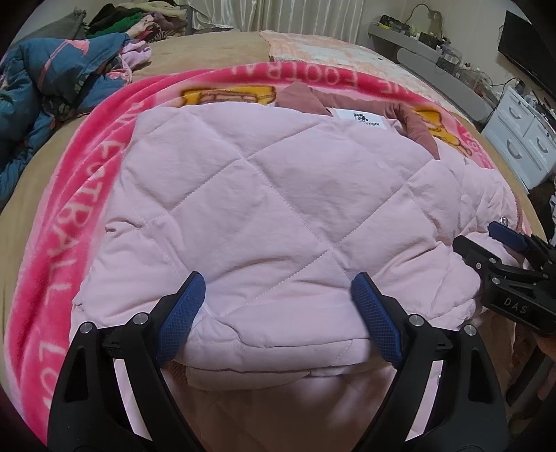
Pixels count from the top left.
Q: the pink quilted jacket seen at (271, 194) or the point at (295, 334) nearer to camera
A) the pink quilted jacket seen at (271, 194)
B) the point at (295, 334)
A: B
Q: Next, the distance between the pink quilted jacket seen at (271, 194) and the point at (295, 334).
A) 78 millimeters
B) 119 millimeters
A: A
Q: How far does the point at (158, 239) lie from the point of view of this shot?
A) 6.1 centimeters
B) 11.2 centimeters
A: B
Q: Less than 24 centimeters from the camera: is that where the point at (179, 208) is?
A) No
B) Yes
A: B
